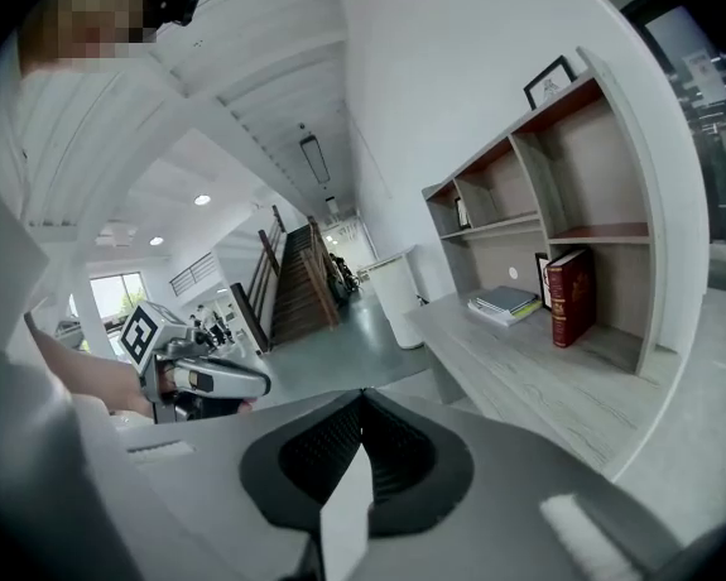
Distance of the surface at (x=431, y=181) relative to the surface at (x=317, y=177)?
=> 7.7 ft
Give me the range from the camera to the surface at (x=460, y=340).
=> 2.2 ft
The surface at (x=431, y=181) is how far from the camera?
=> 3.6 ft
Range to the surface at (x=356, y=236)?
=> 17.0 ft
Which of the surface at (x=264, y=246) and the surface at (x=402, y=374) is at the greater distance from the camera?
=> the surface at (x=264, y=246)
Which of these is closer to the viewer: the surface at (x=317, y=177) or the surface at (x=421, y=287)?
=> the surface at (x=421, y=287)
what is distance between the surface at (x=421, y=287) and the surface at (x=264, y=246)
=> 13.8 ft
